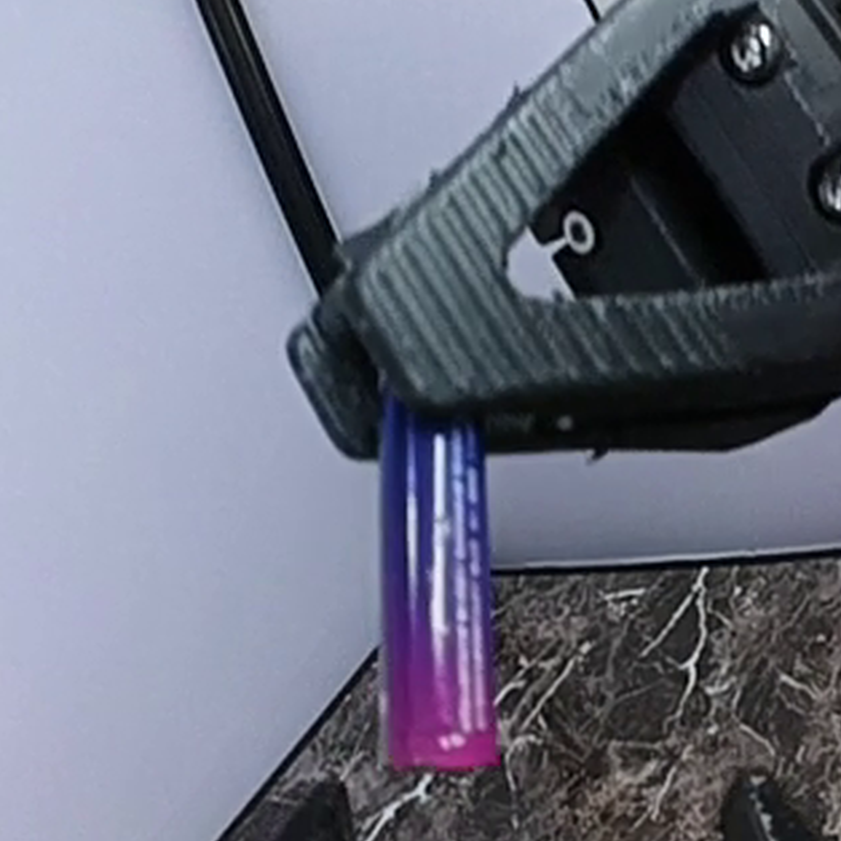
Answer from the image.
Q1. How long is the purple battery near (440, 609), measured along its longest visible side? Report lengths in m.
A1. Around 0.030 m long.

